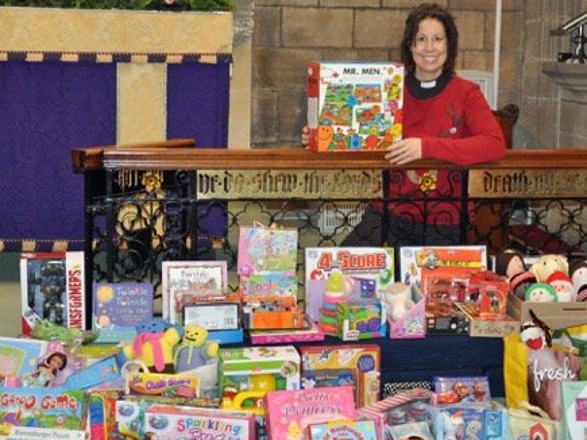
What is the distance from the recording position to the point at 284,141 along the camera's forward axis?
8037 millimetres

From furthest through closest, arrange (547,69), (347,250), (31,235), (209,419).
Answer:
(547,69)
(31,235)
(347,250)
(209,419)

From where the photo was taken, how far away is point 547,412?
13.2ft

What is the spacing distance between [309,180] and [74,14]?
5.55 feet

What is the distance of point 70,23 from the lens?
5390 mm

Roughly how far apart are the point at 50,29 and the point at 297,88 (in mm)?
2873

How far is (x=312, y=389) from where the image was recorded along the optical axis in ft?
12.7

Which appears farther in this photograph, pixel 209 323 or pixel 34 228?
pixel 34 228

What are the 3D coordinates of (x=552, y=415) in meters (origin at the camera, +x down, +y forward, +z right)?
(0.71, 4.00, 0.95)

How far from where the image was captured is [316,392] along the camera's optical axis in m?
3.85

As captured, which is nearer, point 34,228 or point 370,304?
point 370,304

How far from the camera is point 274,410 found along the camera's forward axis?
12.5 ft

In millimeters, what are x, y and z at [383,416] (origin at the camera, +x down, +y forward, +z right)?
(691, 3876, 319)

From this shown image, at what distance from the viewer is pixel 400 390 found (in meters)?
4.34

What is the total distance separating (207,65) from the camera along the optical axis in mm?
5573

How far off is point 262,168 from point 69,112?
60.4 inches

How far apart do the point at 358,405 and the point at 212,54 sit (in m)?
2.20

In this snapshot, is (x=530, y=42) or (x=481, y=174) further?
(x=530, y=42)

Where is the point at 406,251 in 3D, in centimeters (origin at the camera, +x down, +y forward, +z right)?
(13, 449, 47)

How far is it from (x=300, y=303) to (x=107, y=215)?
3.10 feet

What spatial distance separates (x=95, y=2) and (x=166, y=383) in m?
2.36

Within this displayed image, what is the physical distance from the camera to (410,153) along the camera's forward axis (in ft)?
14.1

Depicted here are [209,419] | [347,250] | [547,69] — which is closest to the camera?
[209,419]
